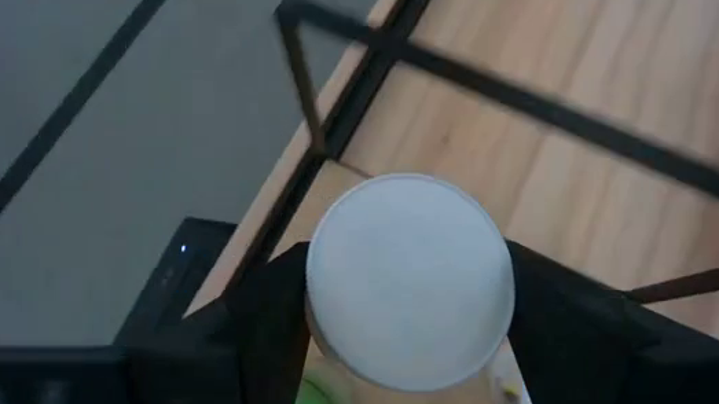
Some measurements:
| straight-line distance the white-capped bottle near (408, 281) to pixel (615, 186) (m) | 0.283 |
| depth of the white-capped bottle near (408, 281) (m) | 0.090 |
| pixel (224, 4) range from camera (m) | 1.375 |
